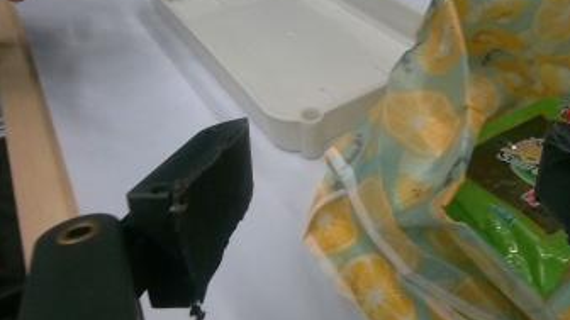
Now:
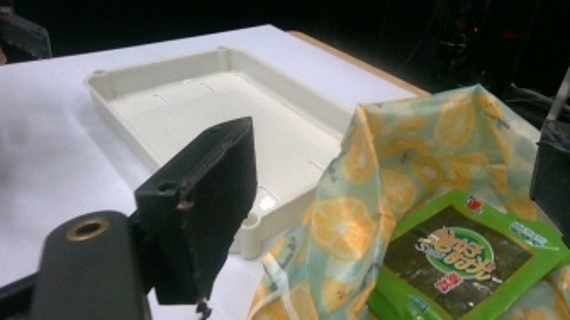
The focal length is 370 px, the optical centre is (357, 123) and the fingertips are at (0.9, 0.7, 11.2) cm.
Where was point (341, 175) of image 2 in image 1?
[417, 66]
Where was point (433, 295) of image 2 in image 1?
[520, 207]
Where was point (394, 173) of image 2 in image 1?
[474, 75]
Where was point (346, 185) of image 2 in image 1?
[424, 77]
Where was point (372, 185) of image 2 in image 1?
[457, 73]
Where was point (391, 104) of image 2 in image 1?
out of view
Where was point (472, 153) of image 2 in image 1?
out of view
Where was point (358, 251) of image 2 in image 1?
[438, 148]
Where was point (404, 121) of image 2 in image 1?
[497, 3]
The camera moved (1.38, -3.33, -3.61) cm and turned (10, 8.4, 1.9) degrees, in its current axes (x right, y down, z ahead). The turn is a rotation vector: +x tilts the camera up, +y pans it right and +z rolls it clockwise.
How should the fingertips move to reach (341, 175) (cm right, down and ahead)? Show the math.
Match in image 1: (417, 66)
Lens distortion: small
Without the rotation = (417, 66) rotated by (-10, -8.4, -1.9) degrees = (361, 130)
Disparity in y = 130 - 175 = -45 px
Pixels from centre = 130 - 123 = 7 px
Depth = (focal length × move down - pixels from centre × move ahead) / disparity = (370 × (-3.33) - 7 × (-3.61)) / (-45) = (-1232.1 - (-25.27)) / (-45) = -1206.83 / (-45) = 26.8 cm
Right of the camera = (x - centre x) × depth / focal length = (341 - 357) × 26.8 / 370 = -1.2 cm
Down from the camera = (y - centre y) × depth / focal length = (175 - 123) × 26.8 / 370 = 3.8 cm
Offset = (right, down, depth) - fingertips = (-1.2, 3.8, 26.8) - (0.9, 0.7, 11.2) = (-2.1, 3.1, 15.6) cm
Between the fingers? no
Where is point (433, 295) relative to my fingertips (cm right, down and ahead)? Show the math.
Match in image 1: (520, 207)
Lens distortion: small
Without the rotation = (520, 207) rotated by (-10, -8.4, -1.9) degrees = (469, 267)
Disparity in x = 469 - 433 = 36 px
Pixels from centre = 469 - 357 = 112 px
Depth = (focal length × move right - pixels from centre × move ahead) / disparity = (370 × 1.38 - 112 × (-3.61)) / 36 = (510.6 - (-404.32)) / 36 = 914.92 / 36 = 25.4 cm
Right of the camera = (x - centre x) × depth / focal length = (433 - 357) × 25.4 / 370 = 5.2 cm
Down from the camera = (y - centre y) × depth / focal length = (295 - 123) × 25.4 / 370 = 11.8 cm
Offset = (right, down, depth) - fingertips = (5.2, 11.8, 25.4) - (0.9, 0.7, 11.2) = (4.3, 11.1, 14.2) cm
Between the fingers? no
